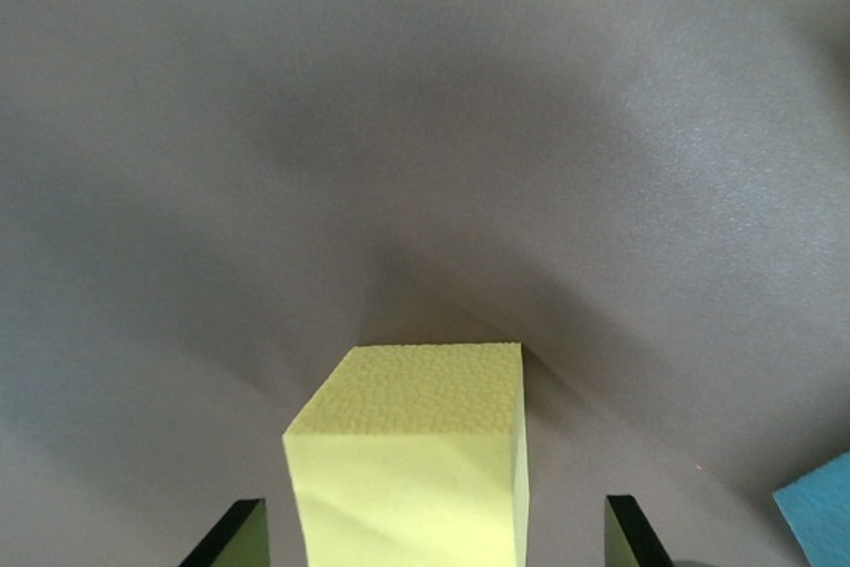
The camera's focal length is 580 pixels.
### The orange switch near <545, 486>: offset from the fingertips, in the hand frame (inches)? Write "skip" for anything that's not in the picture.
skip

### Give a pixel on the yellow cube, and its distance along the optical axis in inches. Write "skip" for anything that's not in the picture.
<413, 459>, 5.8 in

